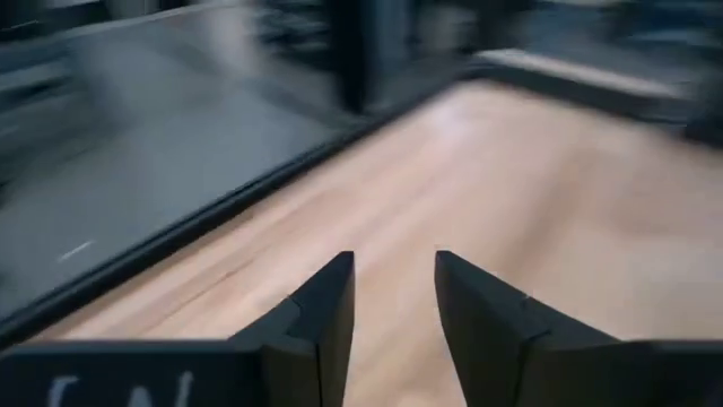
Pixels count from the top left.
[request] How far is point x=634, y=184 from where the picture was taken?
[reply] Close to 43.3 cm.
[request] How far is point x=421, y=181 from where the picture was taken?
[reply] Close to 44.8 cm.
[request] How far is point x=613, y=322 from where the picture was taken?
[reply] Close to 29.7 cm.
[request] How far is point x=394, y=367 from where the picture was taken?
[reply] Close to 27.2 cm.
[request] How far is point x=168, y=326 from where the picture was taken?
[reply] Close to 30.2 cm.
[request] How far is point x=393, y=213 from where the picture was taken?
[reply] Close to 40.5 cm.
